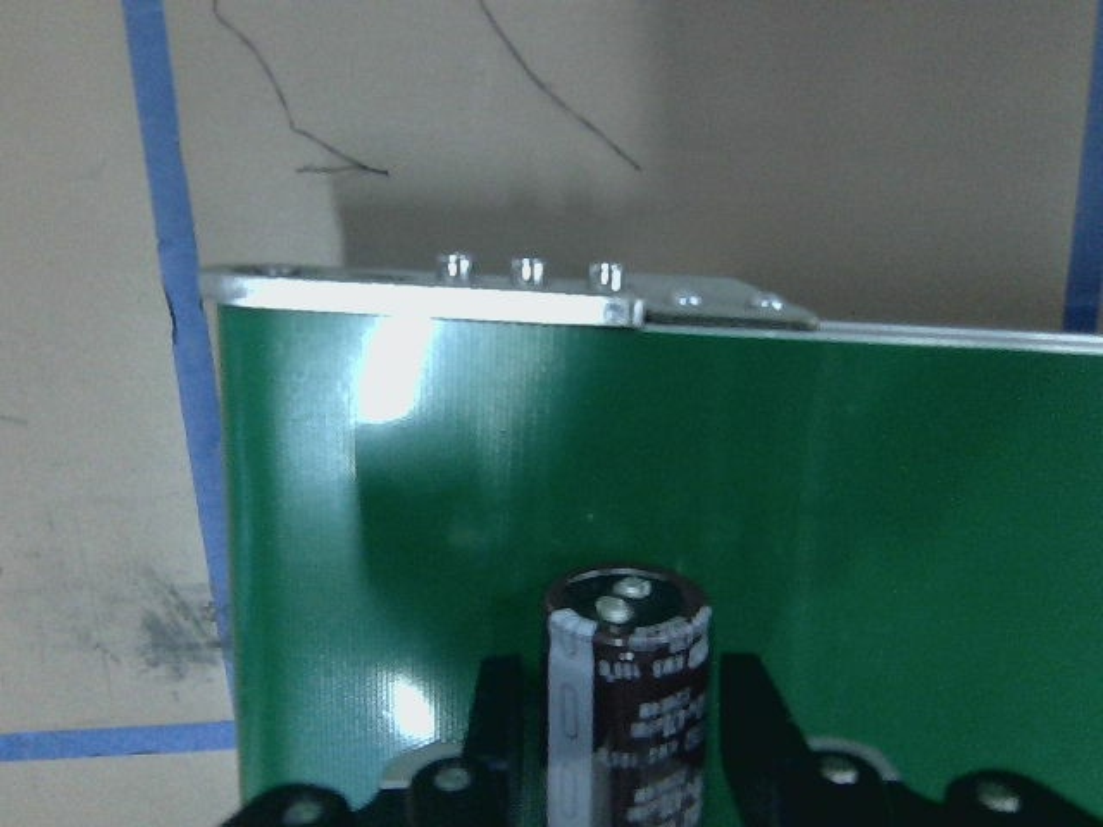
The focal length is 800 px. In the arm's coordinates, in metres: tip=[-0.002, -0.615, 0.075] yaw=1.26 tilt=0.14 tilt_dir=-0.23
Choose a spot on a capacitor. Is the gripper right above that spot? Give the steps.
Capacitor: pixel (626, 624)
Spot straight below the gripper: (617, 702)
Gap right in the image: about -0.001 m
Gap up in the image: about 0.029 m
Image right, in the arm's axes = (cos(yaw), sin(yaw)) = (cos(1.26), sin(1.26)) = (0.306, 0.952)
Image up, in the arm's axes = (-sin(yaw), cos(yaw)) = (-0.952, 0.306)
Move = gap right * image right + gap up * image up = -0.001 * (0.306, 0.952) + 0.029 * (-0.952, 0.306) = (-0.028, 0.008) m
Target = tip + move = (-0.002, -0.615) + (-0.028, 0.008) = (-0.030, -0.607) m
Length of the move = sqrt((-0.028)^2 + 0.008^2) = 0.029 m
Lined up (within 0.02 m)? 0.029 >= 0.02, so no
